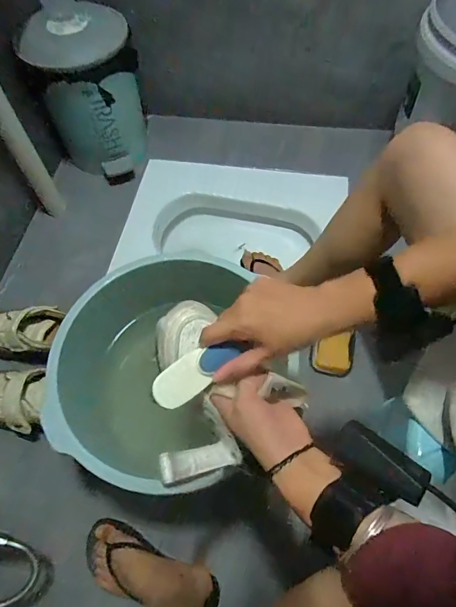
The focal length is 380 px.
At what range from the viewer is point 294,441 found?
347 mm

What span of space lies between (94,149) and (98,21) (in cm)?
27.9

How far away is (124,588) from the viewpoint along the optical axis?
587 millimetres

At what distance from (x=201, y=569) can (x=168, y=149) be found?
1.12 meters

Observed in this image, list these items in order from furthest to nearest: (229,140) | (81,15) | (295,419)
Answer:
(229,140), (81,15), (295,419)

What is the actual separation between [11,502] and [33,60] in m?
0.91

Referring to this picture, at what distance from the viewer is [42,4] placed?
32.22 inches

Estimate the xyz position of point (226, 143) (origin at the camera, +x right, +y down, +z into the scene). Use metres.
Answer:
(-0.004, -0.510, 1.222)

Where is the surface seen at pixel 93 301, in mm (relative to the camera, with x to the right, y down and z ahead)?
(-224, -4, 634)

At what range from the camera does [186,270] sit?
0.66m

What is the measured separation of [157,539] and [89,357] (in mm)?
339

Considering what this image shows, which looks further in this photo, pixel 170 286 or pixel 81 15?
pixel 81 15

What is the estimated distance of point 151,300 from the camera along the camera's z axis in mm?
674

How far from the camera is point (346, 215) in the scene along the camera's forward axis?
25.22 inches

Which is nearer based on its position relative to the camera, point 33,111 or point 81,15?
point 81,15

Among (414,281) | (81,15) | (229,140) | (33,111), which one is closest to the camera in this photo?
(414,281)

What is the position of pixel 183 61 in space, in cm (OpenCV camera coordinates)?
(-12.3, -66.7, 105.2)

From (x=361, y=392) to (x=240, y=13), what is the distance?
0.91 m

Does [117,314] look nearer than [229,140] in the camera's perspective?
Yes

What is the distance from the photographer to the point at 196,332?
1.329 feet

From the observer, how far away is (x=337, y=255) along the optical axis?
67.7 centimetres

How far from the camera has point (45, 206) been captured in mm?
941

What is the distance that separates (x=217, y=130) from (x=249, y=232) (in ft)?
1.17
